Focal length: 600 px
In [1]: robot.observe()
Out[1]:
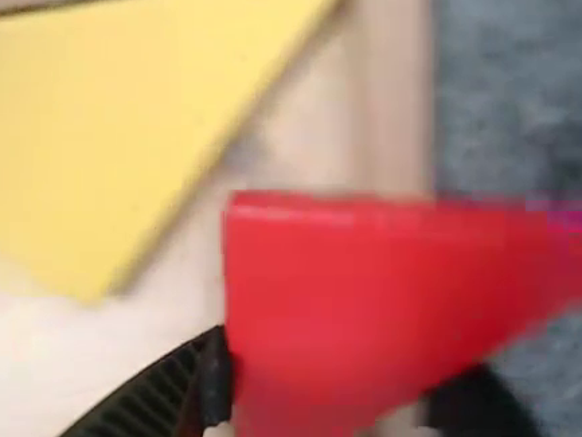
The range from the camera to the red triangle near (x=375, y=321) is 111 millimetres.
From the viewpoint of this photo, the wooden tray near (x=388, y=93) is 99 millimetres away.
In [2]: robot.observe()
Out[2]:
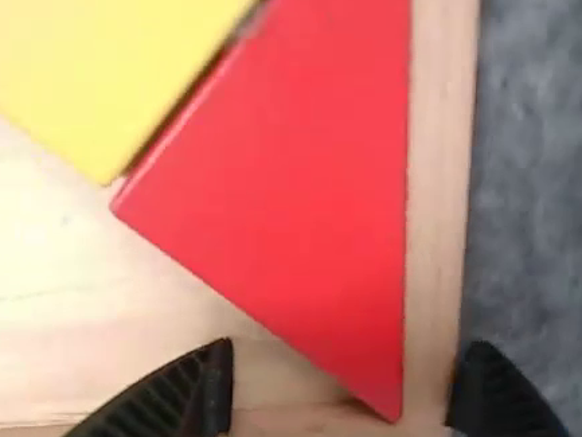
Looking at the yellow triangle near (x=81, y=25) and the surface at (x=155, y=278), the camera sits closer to the yellow triangle near (x=81, y=25).
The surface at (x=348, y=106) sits 98 millimetres from the camera.
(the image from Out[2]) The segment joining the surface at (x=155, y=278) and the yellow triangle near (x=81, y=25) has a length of 47 millimetres.
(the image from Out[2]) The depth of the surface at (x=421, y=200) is 105 millimetres.
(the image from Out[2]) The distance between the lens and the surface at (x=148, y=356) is 120 millimetres.
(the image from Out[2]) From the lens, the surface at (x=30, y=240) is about 110 millimetres away.
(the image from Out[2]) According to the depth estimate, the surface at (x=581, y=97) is 105 millimetres from the camera.
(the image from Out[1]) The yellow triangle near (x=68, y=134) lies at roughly 92 millimetres from the camera.
